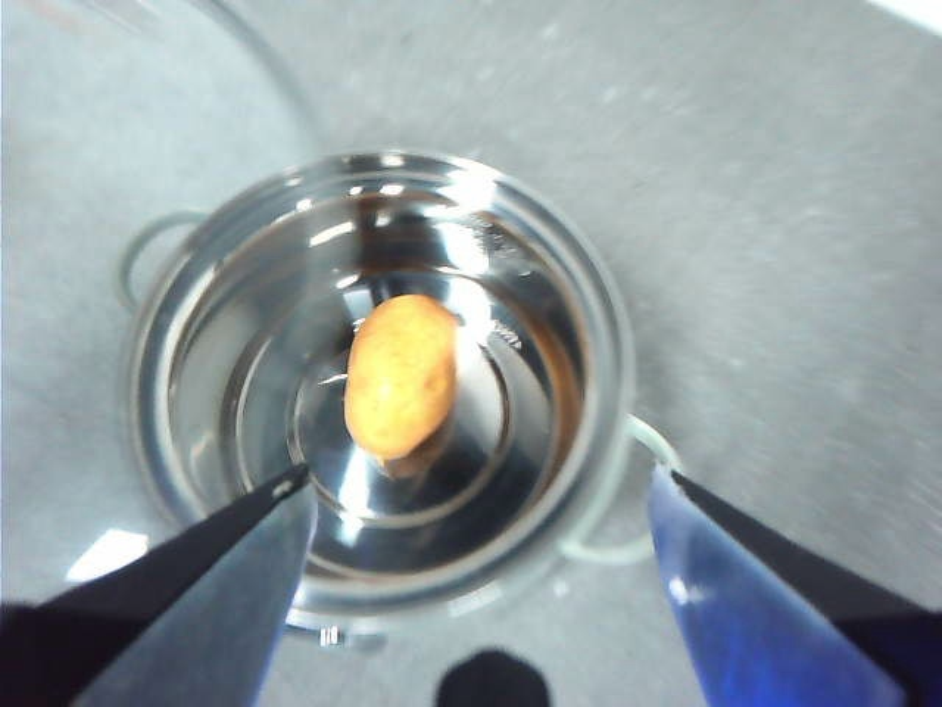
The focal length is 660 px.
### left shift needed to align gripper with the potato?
yes

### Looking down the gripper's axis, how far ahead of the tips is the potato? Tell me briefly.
To be level with the potato, the gripper must still advance 7.6 inches.

